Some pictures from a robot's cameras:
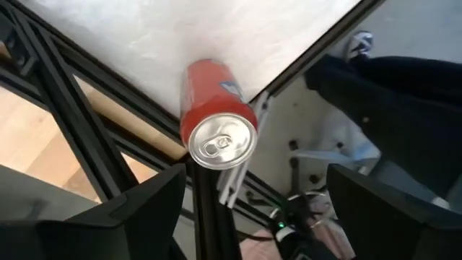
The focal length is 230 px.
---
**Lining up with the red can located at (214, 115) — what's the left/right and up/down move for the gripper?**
Left: 2.5 centimetres; up: 0.5 centimetres

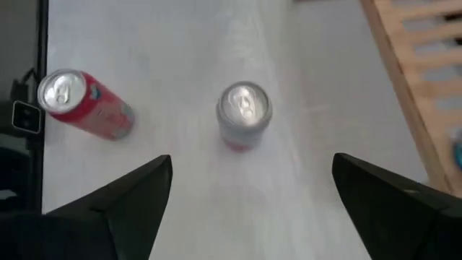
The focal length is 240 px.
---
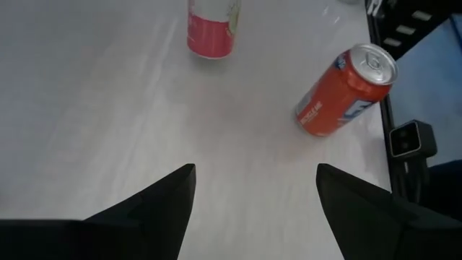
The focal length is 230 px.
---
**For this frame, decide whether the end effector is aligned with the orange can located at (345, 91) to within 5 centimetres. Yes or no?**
No

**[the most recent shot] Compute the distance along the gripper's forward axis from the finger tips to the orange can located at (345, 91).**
About 14.8 centimetres

